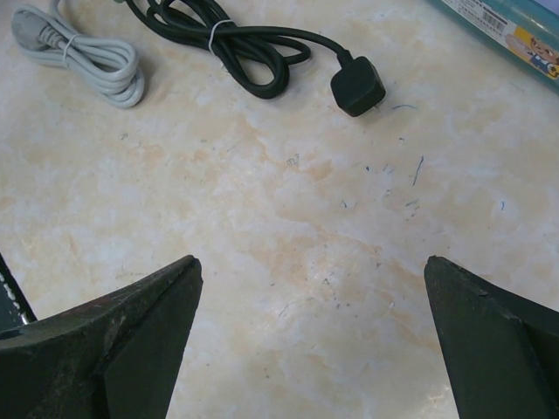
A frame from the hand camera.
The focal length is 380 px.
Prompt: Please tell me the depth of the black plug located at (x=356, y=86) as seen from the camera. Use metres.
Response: Estimated at 0.276 metres.

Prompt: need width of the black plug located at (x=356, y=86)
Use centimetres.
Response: Roughly 3.6 centimetres.

